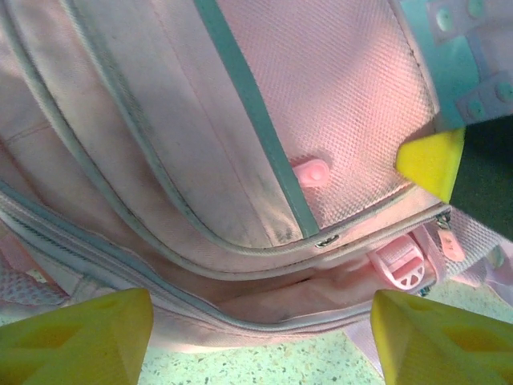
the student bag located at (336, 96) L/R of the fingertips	Right.
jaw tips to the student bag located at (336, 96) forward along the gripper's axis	4 in.
